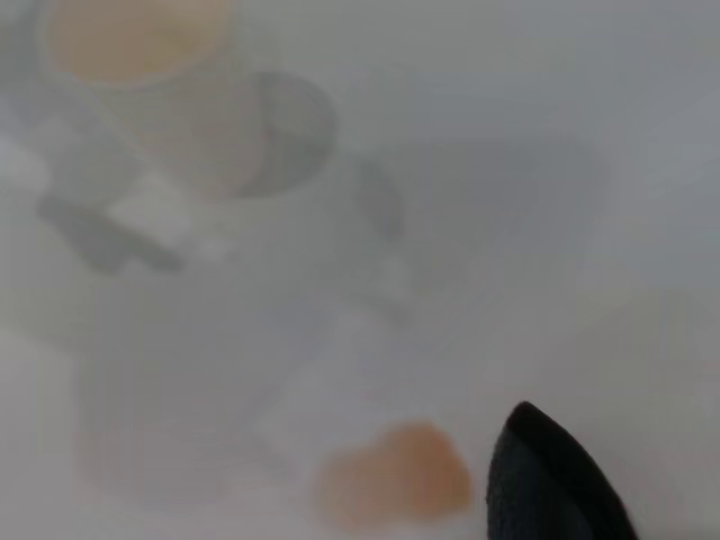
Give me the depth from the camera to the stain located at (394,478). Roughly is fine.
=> 24 cm
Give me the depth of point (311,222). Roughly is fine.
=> 30 cm
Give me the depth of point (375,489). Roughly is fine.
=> 24 cm
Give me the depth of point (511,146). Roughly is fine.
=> 31 cm
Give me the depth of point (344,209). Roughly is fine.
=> 30 cm
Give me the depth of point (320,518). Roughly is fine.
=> 24 cm
